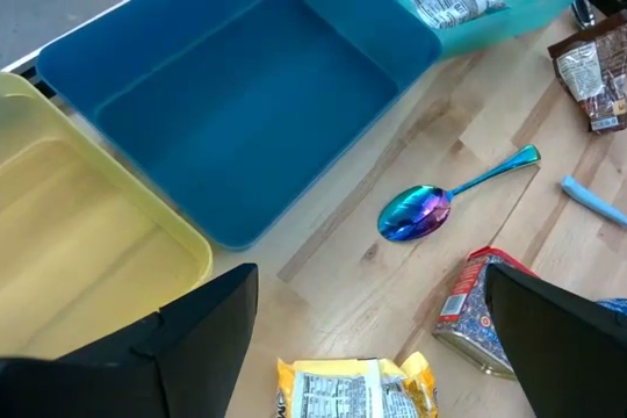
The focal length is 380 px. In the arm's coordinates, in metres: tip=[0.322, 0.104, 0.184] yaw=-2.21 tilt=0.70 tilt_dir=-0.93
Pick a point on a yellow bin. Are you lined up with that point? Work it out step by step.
Yellow bin: at (59, 221)
Spot straight below the gripper: (295, 314)
Error right in the picture ≈ -0.174 m
Error up in the picture ≈ 0.064 m
Picture right, in the arm's axes = (cos(yaw), sin(yaw)) = (cos(-2.21), sin(-2.21)) = (-0.597, -0.803)
Picture up, in the arm's axes = (-sin(yaw), cos(yaw)) = (0.803, -0.597)
Move = error right × picture right + error up × picture up = -0.174 × (-0.597, -0.803) + 0.064 × (0.803, -0.597) = (0.155, 0.102) m
Target = tip + move = (0.322, 0.104) + (0.155, 0.102) = (0.477, 0.206) m
Distance to move = √(0.155² + 0.102²) = 0.186 m
Lined up (within 0.02 m)? 0.186 ≥ 0.02, so no
